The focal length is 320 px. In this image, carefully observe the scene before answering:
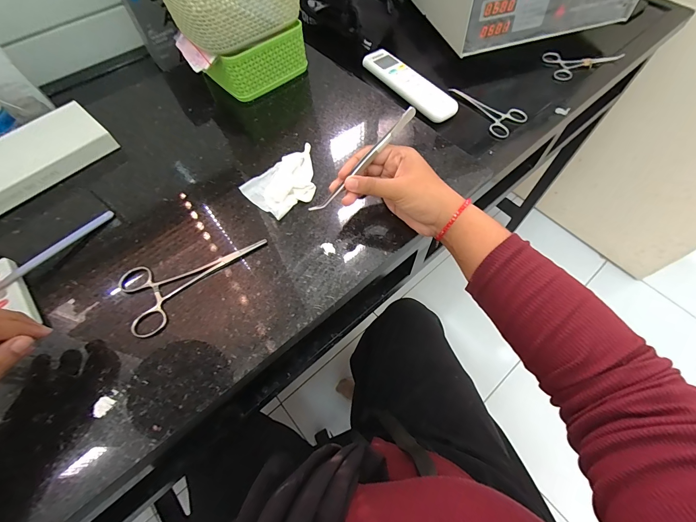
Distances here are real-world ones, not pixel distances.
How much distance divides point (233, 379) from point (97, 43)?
0.615m

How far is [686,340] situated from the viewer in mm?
1017

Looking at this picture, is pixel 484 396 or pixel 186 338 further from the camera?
pixel 484 396

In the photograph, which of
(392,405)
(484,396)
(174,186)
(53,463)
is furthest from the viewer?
(484,396)

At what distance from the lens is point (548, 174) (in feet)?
2.816

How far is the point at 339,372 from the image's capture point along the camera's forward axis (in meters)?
0.981

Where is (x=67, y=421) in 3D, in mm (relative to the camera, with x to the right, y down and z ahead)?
(-234, 134, 277)

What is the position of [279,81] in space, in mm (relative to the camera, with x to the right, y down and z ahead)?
(-101, -265, 469)

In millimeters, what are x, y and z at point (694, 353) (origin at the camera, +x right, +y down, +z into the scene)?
(1117, 297, 999)

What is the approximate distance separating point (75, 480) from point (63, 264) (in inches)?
8.71

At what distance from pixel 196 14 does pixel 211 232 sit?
241 millimetres

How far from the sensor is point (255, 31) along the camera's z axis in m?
0.400

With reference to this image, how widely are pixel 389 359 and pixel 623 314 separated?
1030 millimetres

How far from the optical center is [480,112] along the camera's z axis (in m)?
0.460

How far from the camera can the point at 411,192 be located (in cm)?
30.4

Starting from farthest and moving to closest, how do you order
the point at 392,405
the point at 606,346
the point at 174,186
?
the point at 392,405, the point at 174,186, the point at 606,346

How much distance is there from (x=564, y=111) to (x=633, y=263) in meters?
0.915

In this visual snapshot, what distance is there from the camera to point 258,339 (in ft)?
1.007

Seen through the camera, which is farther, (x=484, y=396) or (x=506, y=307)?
(x=484, y=396)

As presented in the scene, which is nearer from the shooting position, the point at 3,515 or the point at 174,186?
the point at 3,515

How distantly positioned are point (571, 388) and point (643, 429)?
0.165ft

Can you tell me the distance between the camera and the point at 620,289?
109.8 cm

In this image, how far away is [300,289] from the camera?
12.96 inches
